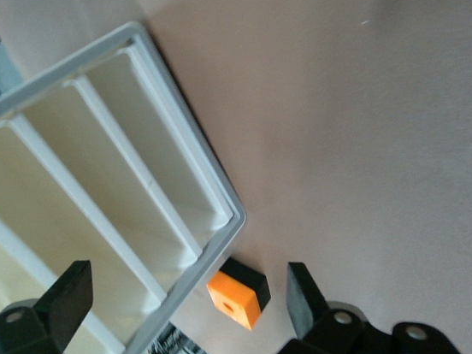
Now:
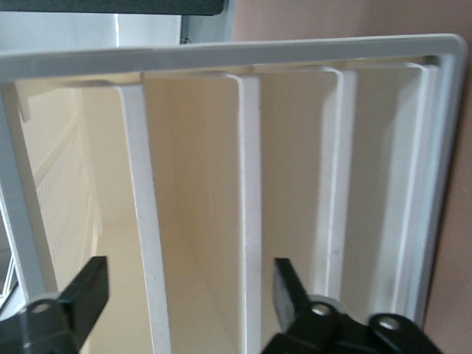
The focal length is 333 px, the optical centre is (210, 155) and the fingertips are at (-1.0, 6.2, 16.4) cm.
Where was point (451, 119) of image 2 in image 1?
[163, 68]
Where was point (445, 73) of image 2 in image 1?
[141, 45]
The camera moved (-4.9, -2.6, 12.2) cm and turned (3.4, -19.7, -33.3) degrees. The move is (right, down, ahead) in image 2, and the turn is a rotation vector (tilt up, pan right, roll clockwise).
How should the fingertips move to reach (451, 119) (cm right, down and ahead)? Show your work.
In image 1: (163, 68)
Lens distortion: small
Corrected for the turn = (163, 68) rotated by (-3.4, 19.7, 33.3) degrees = (324, 107)
Shift in x = 324 - 451 = -127 px
Pixels from centre = 324 - 210 = 114 px
Depth = (focal length * move right - pixels from centre * move ahead) / shift = (333 * (-4.9) - 114 * 12.2) / (-127) = (-1631.7 - 1390.8) / (-127) = -3022.5 / (-127) = 23.8 cm
Right of the camera ≈ 17.5 cm
Down from the camera ≈ -2.6 cm
Offset = (right, down, depth) - fingertips = (17.5, -2.6, 23.8) - (-1.0, 6.2, 16.4) = (18.5, -8.8, 7.4) cm
Would the fingertips close on that exact spot? no
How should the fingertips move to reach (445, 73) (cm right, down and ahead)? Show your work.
In image 1: (141, 45)
Lens distortion: small
Corrected for the turn = (141, 45) rotated by (-3.4, 19.7, 33.3) degrees = (317, 77)
Shift in x = 317 - 445 = -128 px
Pixels from centre = 317 - 210 = 107 px
Depth = (focal length * move right - pixels from centre * move ahead) / shift = (333 * (-4.9) - 107 * 12.2) / (-128) = (-1631.7 - 1305.4) / (-128) = -2937.1 / (-128) = 22.9 cm
Right of the camera ≈ 16.4 cm
Down from the camera ≈ -5.7 cm
Offset = (right, down, depth) - fingertips = (16.4, -5.7, 22.9) - (-1.0, 6.2, 16.4) = (17.4, -11.9, 6.5) cm
Would the fingertips close on that exact spot? no
